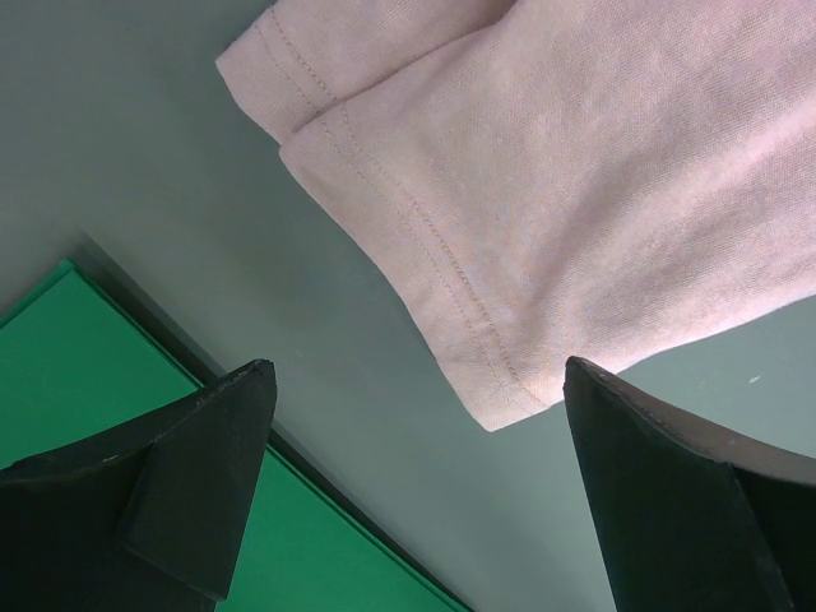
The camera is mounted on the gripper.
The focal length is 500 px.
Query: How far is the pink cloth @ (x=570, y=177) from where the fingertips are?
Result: roughly 7 cm
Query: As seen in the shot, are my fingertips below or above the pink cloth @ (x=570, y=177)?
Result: In the shot, the fingertips are below the pink cloth @ (x=570, y=177).
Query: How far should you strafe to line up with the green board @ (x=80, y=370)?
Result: Approximately 14 cm left.
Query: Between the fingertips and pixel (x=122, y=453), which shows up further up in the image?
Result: In the image, the fingertips appear further up.
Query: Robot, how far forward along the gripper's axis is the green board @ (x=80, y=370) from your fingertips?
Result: Roughly 3 cm ahead of the tips.
